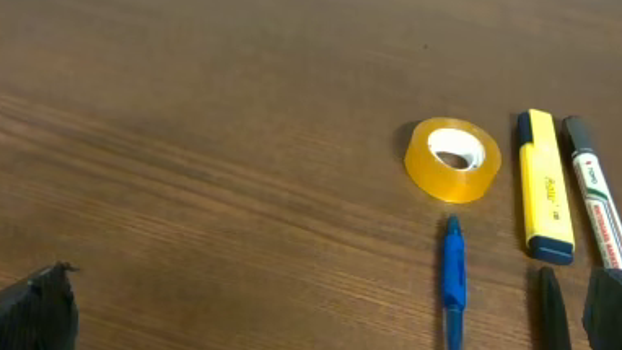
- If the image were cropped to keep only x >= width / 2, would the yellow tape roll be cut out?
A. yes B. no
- B. no
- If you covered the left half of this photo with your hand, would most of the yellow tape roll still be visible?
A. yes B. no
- A. yes
